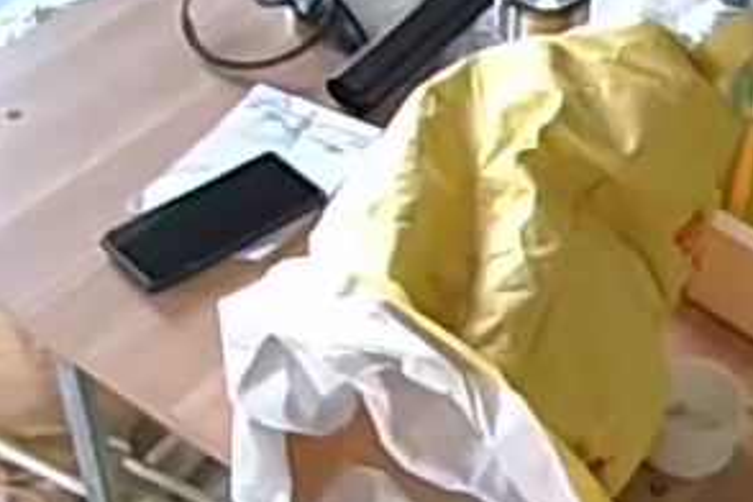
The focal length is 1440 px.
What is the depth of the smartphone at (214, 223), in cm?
111.3
